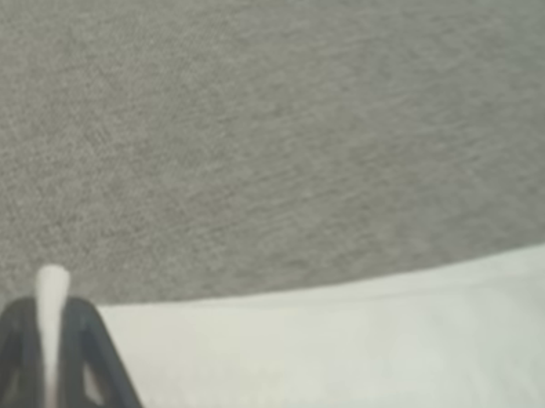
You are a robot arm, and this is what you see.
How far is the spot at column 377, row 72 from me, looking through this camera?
6.2 in.
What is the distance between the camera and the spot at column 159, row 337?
4.0 in.
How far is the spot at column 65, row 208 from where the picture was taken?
4.3 in.
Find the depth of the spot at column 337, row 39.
6.4 in.
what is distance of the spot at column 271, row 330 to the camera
4.3 in.
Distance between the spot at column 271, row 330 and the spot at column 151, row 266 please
0.8 in.
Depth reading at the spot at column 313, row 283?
4.5 in.
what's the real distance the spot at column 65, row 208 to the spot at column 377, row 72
3.0 in.
